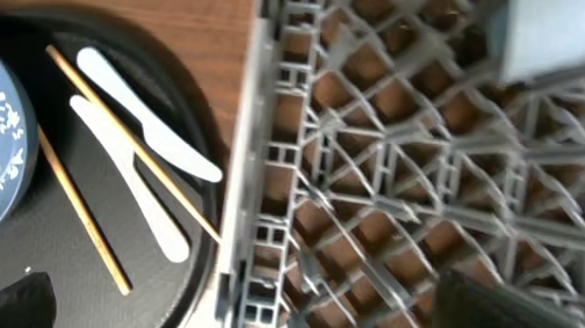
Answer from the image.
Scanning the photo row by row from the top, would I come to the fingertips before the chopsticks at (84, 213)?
No
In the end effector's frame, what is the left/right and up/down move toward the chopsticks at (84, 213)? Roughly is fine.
Left by 15 centimetres, down by 11 centimetres
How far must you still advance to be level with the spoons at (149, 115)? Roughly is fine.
24 centimetres
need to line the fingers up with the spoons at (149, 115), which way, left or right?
Left
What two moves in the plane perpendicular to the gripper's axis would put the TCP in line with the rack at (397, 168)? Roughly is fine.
Right by 13 centimetres, down by 6 centimetres
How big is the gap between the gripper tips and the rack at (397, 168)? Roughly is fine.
25 centimetres
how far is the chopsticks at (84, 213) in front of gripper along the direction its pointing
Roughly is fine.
22 centimetres
